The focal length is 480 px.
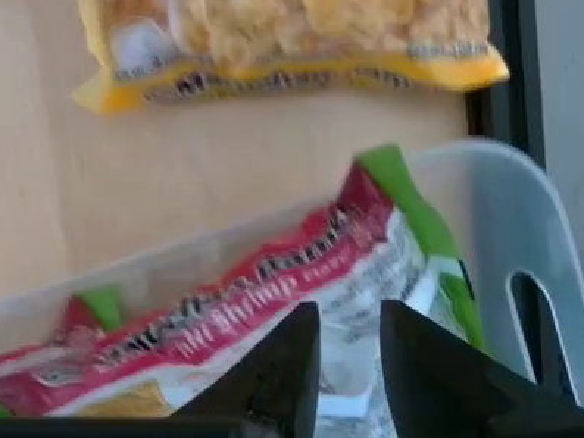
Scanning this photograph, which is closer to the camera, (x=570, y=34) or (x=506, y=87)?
(x=506, y=87)

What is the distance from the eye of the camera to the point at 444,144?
18.6 centimetres

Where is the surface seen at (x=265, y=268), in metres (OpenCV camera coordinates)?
(-0.007, 0.014, 0.131)

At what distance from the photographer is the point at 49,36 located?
0.575 feet

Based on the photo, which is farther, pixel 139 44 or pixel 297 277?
pixel 139 44

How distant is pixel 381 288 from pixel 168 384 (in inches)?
2.41

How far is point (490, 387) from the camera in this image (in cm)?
6.4

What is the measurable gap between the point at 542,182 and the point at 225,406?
15.2 centimetres

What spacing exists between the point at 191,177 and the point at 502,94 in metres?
0.12

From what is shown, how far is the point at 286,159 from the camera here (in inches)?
7.19

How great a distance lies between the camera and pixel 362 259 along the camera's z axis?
12.2 cm

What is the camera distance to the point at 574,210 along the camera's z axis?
1068mm

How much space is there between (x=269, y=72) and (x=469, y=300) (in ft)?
0.31

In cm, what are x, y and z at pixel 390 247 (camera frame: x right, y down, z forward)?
(2.6, 0.8, 12.3)

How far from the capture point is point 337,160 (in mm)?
184

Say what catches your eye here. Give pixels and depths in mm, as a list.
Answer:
- green-edged shrimp packet (268, 302): 127 mm

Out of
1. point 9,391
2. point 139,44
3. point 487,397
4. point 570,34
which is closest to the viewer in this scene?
point 487,397

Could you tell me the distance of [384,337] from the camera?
0.10 metres
